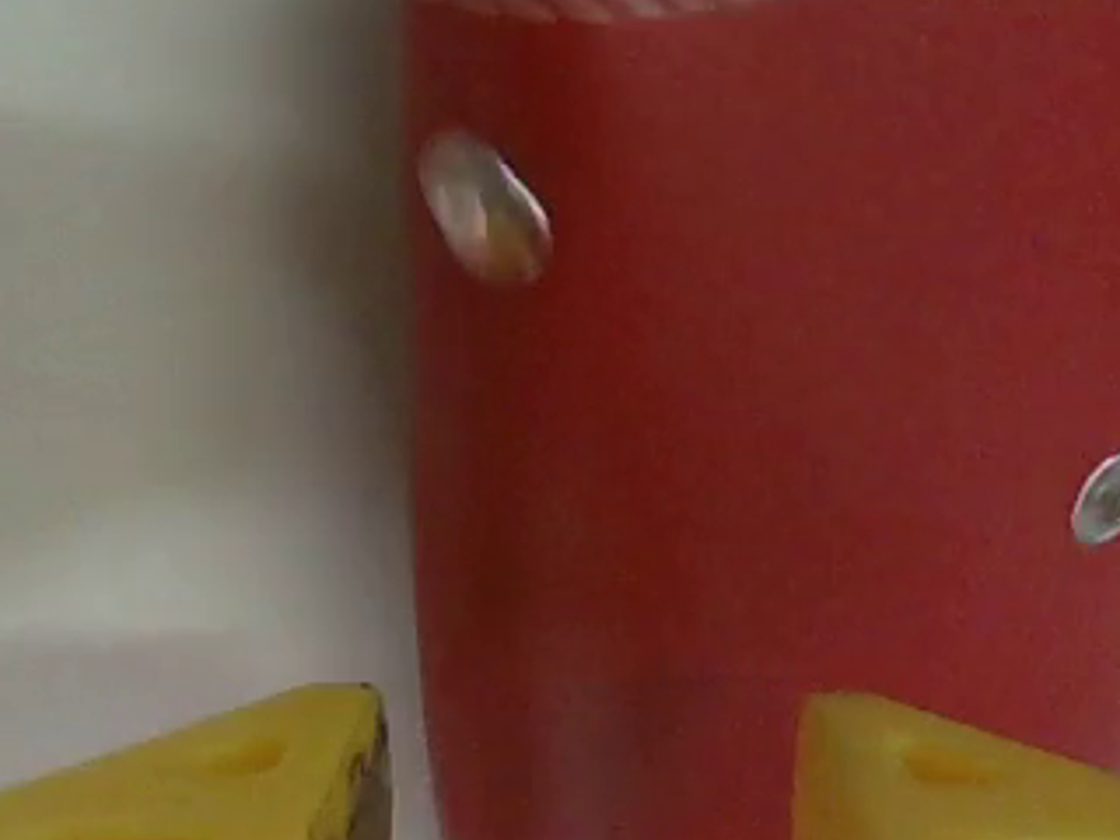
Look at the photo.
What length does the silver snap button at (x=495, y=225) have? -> around 1.1cm
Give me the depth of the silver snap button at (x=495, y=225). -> Roughly 8.7cm.
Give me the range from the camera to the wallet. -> It's roughly 9.9cm from the lens.
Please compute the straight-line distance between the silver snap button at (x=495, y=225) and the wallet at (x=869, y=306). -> 2.9cm or so.
